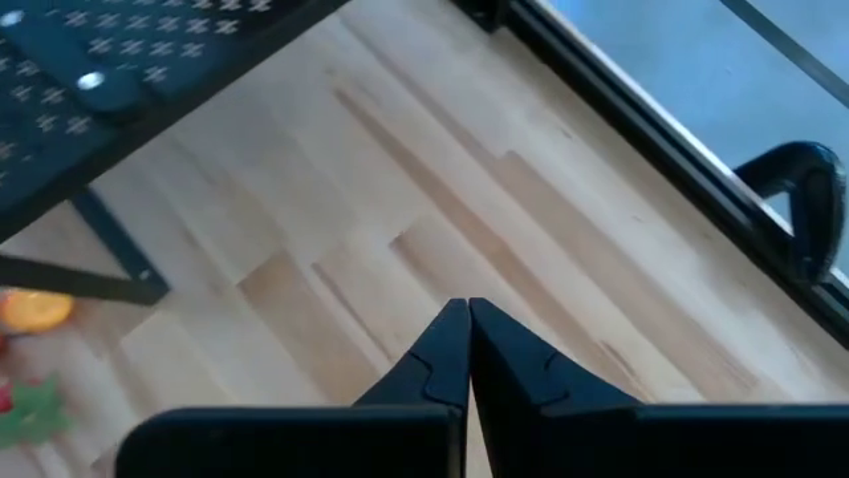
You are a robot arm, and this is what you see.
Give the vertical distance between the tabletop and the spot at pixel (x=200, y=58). 13.7 centimetres
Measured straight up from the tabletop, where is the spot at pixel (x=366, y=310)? 0.0 centimetres
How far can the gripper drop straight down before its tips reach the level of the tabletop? 17.3 centimetres
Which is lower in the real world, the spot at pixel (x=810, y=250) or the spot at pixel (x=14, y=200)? The spot at pixel (x=810, y=250)
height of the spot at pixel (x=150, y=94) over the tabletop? 13.8 centimetres
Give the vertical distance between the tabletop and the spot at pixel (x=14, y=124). 13.7 centimetres
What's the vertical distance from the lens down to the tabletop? 28.2 centimetres
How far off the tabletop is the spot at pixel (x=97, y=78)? 14.1 centimetres
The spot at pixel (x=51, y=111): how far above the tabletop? 13.7 centimetres
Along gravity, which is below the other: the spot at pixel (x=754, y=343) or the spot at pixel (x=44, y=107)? The spot at pixel (x=754, y=343)
